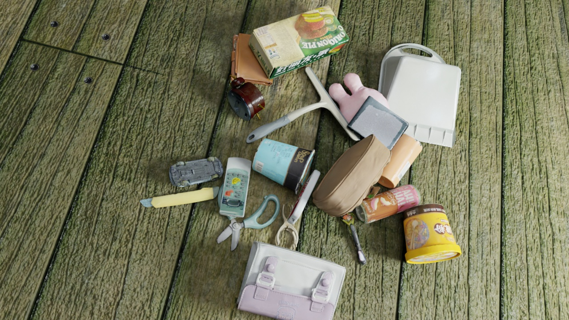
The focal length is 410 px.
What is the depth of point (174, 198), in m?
0.901
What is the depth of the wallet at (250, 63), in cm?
103.8
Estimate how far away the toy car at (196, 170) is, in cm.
92.5
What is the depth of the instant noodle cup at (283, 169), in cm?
93.3
